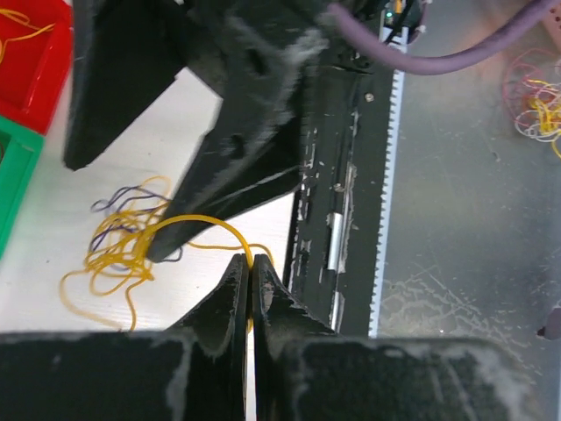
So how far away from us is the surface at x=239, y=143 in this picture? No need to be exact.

12 cm, roughly.

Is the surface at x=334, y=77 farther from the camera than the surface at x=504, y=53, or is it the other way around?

I'd go with the surface at x=504, y=53.

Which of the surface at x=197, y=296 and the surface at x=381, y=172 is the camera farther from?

The surface at x=381, y=172 is farther.

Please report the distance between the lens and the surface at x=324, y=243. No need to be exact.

Roughly 47 cm from the viewpoint.

